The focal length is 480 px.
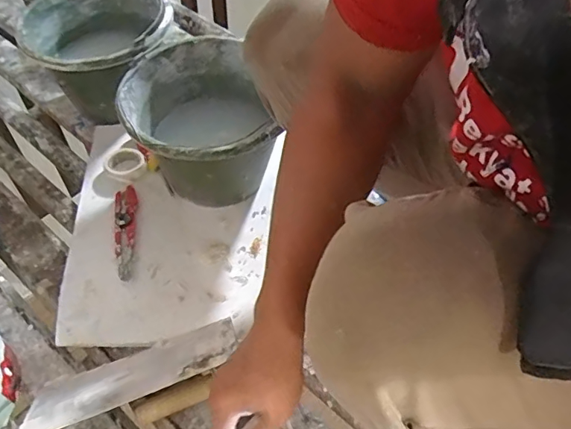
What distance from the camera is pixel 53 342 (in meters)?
0.624

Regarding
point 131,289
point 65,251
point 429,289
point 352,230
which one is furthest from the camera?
point 65,251

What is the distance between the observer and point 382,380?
0.865 ft

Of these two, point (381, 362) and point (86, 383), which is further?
point (86, 383)

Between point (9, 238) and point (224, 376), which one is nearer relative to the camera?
point (224, 376)

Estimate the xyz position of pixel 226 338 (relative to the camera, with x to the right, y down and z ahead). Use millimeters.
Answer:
(-72, 151, 579)

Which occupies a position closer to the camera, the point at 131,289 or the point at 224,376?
the point at 224,376

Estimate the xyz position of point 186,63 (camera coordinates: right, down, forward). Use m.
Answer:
(-0.152, -0.230, 0.747)

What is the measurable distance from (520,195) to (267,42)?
1.022ft

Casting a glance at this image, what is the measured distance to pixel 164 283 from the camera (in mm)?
668

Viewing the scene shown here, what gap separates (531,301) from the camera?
263 millimetres

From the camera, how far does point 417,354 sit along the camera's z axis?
0.256 meters

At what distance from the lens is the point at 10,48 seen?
0.965 metres

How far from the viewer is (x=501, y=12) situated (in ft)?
0.712

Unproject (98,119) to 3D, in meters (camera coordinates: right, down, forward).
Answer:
(-0.347, -0.174, 0.886)

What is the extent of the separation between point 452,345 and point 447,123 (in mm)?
274

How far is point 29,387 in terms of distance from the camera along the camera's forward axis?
1.927ft

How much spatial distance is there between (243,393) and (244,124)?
0.487 m

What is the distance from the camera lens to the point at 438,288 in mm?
256

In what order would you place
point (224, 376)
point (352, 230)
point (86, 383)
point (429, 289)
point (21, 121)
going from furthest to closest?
point (21, 121), point (86, 383), point (224, 376), point (352, 230), point (429, 289)

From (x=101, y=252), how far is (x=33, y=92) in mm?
424

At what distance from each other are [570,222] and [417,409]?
13.0 cm

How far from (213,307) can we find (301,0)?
39.0 cm
